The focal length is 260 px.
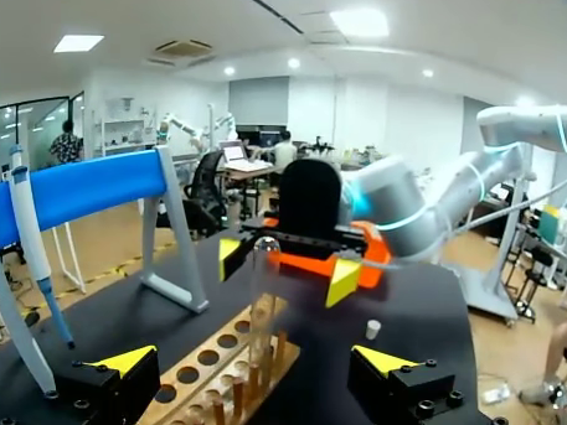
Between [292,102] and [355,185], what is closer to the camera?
[355,185]

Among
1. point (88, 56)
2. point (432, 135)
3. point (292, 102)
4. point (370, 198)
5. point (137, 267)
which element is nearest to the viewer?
point (370, 198)

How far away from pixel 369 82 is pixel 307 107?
147.8 cm

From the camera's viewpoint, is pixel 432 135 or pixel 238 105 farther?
pixel 238 105

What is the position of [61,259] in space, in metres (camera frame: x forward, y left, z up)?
(1.593, 1.834, -0.316)

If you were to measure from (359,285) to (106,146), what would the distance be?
15.172 ft

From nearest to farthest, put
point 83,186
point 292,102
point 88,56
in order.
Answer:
point 83,186
point 88,56
point 292,102

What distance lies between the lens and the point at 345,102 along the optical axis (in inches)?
193.22

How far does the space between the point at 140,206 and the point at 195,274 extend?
131.31 inches

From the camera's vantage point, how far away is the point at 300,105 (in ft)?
17.981

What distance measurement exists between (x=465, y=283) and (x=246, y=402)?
2470 millimetres

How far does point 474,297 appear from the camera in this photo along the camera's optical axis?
171.2cm

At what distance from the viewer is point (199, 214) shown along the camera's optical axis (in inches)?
66.35

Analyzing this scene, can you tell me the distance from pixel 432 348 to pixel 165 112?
5566 millimetres

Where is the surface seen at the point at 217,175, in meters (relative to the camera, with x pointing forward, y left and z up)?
(2.046, 0.514, 0.305)

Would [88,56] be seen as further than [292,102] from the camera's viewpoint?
No

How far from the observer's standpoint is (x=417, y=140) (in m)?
4.488

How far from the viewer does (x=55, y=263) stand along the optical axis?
181.0 cm

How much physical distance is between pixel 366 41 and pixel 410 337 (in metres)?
3.928

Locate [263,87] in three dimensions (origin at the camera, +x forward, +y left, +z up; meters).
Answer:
(5.719, 0.386, 2.978)

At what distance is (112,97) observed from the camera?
11.874 feet

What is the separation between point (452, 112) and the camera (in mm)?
4057

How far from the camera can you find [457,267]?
2.253 m
